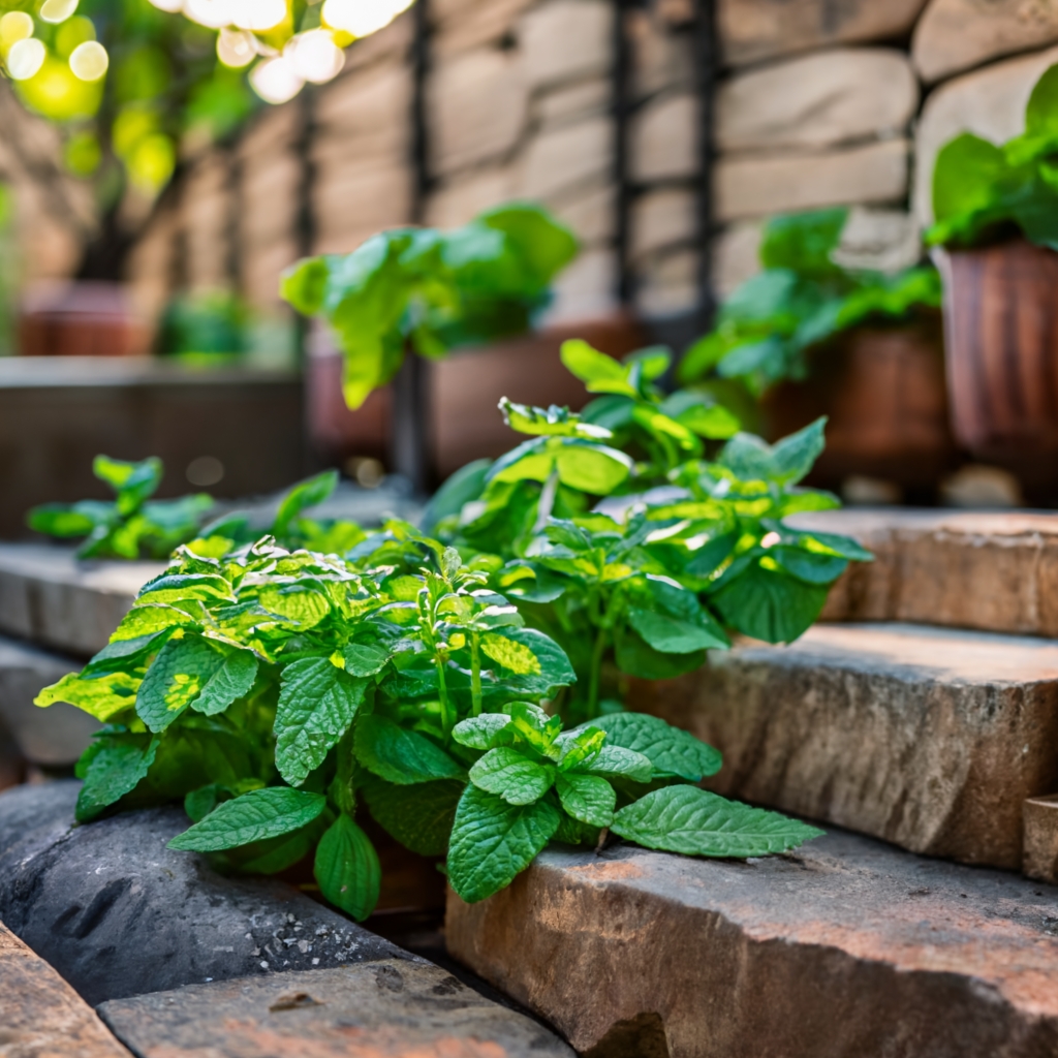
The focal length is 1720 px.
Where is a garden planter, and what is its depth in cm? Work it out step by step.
Position in the image: (458, 393)
Endpoints: (309, 431), (643, 342)
Apparent size = √((643 − 309)² + (431 − 342)²) = 346 px
Real size ≈ 38.5 cm
Distance from the camera = focal length × real size ÷ apparent size = 1720 × 38.5 ÷ 346 = 191.4 cm
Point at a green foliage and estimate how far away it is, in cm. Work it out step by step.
Position in the image: (432, 290)
Endpoints: (299, 311), (576, 246)
Apparent size = √((576 − 299)² + (311 − 246)²) = 285 px
Real size ≈ 29.6 cm
Distance from the camera = focal length × real size ÷ apparent size = 1720 × 29.6 ÷ 285 = 178.6 cm
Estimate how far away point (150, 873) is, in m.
1.178
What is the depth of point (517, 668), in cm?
116.5
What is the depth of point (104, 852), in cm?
120.1
